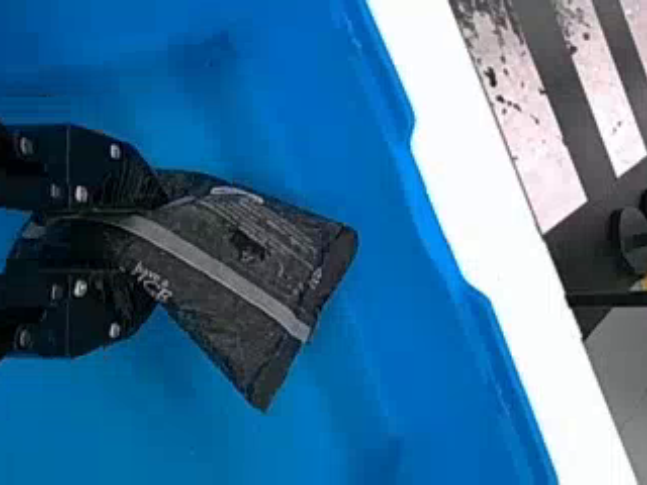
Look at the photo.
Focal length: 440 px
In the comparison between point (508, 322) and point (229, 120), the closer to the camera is point (229, 120).
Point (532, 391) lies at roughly 330 mm from the camera.
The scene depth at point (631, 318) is 1948 mm.
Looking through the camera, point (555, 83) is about 1912 mm away.
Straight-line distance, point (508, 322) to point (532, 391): 56 mm.
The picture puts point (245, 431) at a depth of 219 mm.
